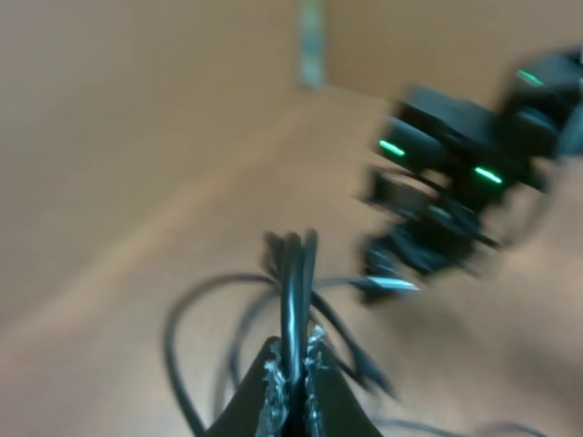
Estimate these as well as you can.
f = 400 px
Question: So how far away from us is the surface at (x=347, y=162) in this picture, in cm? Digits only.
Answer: 70.9

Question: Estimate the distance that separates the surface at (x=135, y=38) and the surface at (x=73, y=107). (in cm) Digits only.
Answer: 12.0

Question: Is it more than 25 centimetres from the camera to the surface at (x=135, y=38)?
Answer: Yes

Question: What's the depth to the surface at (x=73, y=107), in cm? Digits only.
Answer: 46.6

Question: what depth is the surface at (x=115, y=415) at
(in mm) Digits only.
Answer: 418

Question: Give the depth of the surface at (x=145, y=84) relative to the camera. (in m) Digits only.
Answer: 0.538

